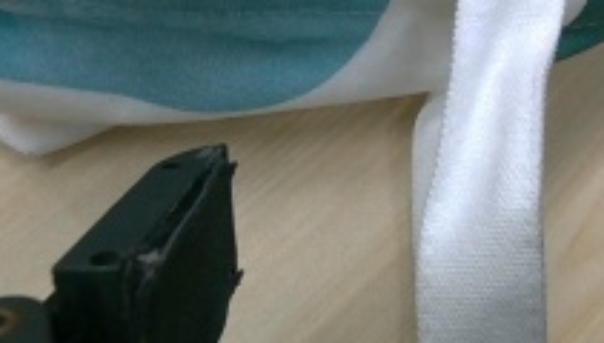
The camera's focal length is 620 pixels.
Measured from the camera, point [115, 50] is 14.9 centimeters away.
Measured from the camera, the white strap at [482, 224] is 10.9 centimeters away.
Measured from the camera, point [207, 327] is 9.1 centimeters away.
Measured from the camera, point [164, 190] is 8.7 centimeters away.
Measured from the camera, point [72, 135] is 17.8 centimeters away.
Measured from the camera, point [58, 90] is 15.3 centimeters away.
The range from the camera to point [273, 321] is 16.4 centimeters.
